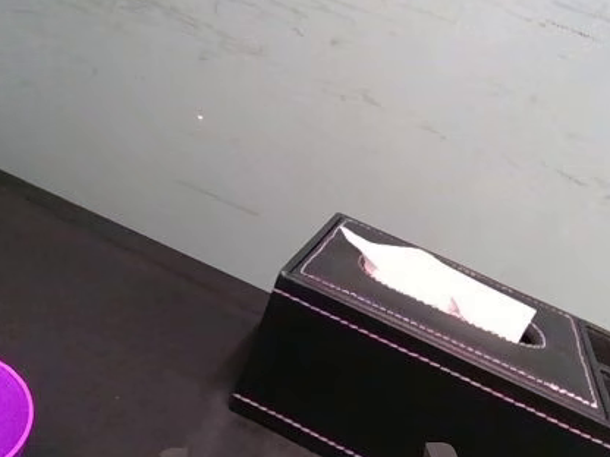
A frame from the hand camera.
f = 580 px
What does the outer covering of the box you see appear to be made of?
Leather or imitation leather
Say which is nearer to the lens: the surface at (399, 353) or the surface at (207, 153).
surface at (399, 353)
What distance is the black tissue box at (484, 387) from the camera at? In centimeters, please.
27.9
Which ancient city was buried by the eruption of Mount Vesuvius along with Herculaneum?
Pompeii was buried by the eruption in 79 AD.
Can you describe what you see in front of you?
I see a black tissue box with a white tissue sticking out of its top, standing on a dark surface. Behind it is a plain grey surface with scuff marks, and part of a bright purple round object shows at the left edge.
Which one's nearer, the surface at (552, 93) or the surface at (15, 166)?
surface at (552, 93)
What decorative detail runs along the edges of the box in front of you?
Pale pinkish stitching
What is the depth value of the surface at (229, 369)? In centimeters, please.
36.2
